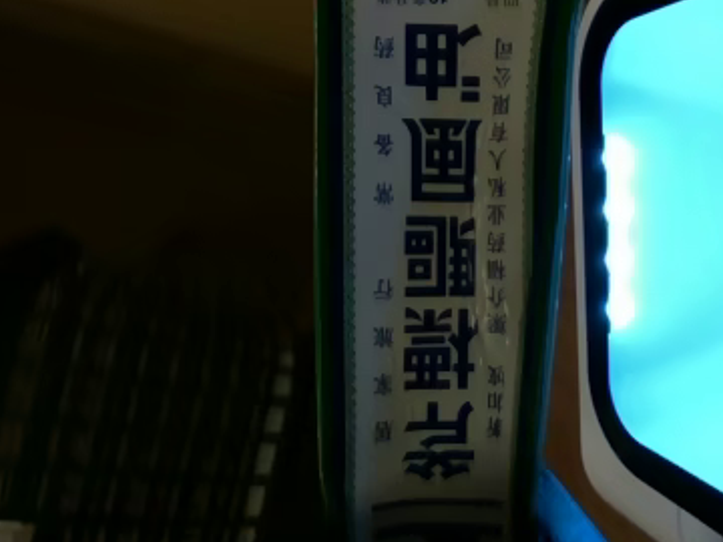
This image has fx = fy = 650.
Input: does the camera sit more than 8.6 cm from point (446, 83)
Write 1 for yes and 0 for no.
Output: 0
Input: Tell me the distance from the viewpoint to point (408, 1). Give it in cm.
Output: 6.6 cm.
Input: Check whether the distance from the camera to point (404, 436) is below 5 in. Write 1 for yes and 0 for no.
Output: 1
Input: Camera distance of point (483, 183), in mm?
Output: 69 mm.
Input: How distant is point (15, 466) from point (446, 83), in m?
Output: 0.529 m.
